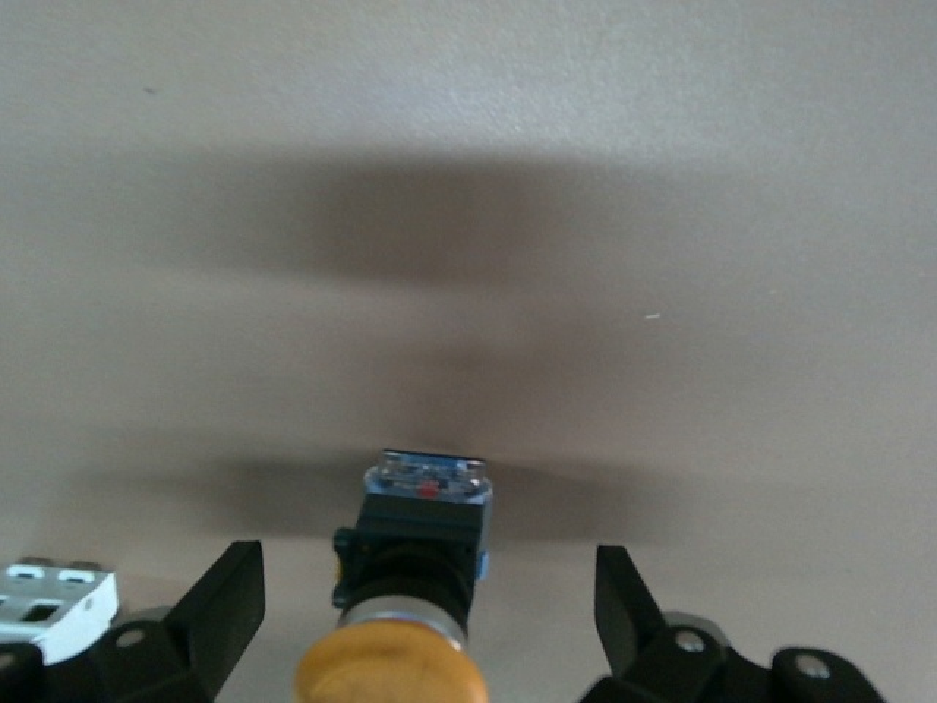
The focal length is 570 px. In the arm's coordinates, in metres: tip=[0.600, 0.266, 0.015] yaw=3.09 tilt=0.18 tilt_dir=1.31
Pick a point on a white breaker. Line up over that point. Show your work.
White breaker: at (50, 592)
Going straight down, the gripper lands at: (440, 519)
Offset right in the image: about -0.125 m
Offset up in the image: about -0.021 m
Image right, in the arm's axes = (cos(yaw), sin(yaw)) = (cos(3.09), sin(3.09)) = (-0.999, 0.052)
Image up, in the arm's axes = (-sin(yaw), cos(yaw)) = (-0.052, -0.999)
Move = offset right * image right + offset up * image up = -0.125 * (-0.999, 0.052) + (-0.021) * (-0.052, -0.999) = (0.126, 0.014) m
New position = tip + move = (0.600, 0.266) + (0.126, 0.014) = (0.726, 0.280) m
Distance to move = sqrt(0.126^2 + 0.014^2) = 0.127 m
Lined up before moving (within 0.02 m)? 0.127 >= 0.02, so no
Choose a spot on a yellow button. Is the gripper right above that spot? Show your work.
Yellow button: at (409, 586)
Going straight down, the gripper lands at: (440, 519)
Offset right in the image: about -0.001 m
Offset up in the image: about 0.021 m (as if seen from straight overhead; perspective puts the point's pixel below the landing spot)
Image right, in the arm's axes = (cos(yaw), sin(yaw)) = (cos(3.09), sin(3.09)) = (-0.999, 0.052)
Image up, in the arm's axes = (-sin(yaw), cos(yaw)) = (-0.052, -0.999)
Move = offset right * image right + offset up * image up = -0.001 * (-0.999, 0.052) + 0.021 * (-0.052, -0.999) = (0.000, -0.021) m
New position = tip + move = (0.600, 0.266) + (0.000, -0.021) = (0.600, 0.245) m
Distance to move = sqrt(0.000^2 + (-0.021)^2) = 0.021 m
Lined up (within 0.02 m)? 0.021 >= 0.02, so no
